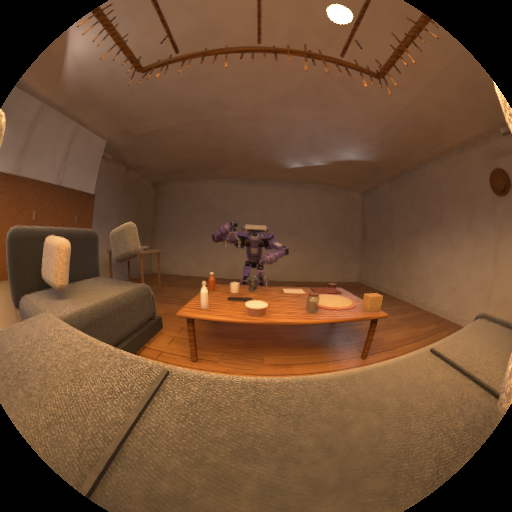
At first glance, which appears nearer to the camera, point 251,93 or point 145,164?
point 251,93

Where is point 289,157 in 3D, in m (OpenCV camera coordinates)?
(0.639, -1.879, 2.999)

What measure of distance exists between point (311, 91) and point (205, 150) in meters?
2.154

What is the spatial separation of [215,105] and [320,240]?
3.899 meters

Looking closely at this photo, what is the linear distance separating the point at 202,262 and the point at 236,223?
118.32 inches

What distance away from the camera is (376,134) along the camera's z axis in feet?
5.604

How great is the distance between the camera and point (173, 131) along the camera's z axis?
203.7cm

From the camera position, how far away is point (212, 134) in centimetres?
225.6

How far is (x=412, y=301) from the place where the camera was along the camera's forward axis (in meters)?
2.352

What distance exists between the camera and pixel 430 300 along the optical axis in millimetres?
1919

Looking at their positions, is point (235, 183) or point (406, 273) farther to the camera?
point (235, 183)

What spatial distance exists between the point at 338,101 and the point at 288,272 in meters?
3.890

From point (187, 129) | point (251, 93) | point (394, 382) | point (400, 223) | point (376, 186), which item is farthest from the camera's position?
point (376, 186)

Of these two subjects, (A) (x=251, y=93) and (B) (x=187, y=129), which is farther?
(B) (x=187, y=129)

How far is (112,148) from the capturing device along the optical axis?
205.7cm

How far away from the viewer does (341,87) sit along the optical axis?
108.3 centimetres

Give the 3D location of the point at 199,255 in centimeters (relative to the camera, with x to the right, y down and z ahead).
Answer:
(-148.8, -1.3, 452.8)

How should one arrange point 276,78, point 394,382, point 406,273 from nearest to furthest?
point 394,382 < point 276,78 < point 406,273

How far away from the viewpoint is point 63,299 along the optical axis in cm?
68.2

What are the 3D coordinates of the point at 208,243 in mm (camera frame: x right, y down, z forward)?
(-1233, -325, 4504)

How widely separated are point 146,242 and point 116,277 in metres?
1.469

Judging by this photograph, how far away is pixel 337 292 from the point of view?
67.12 inches

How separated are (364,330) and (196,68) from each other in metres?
3.335
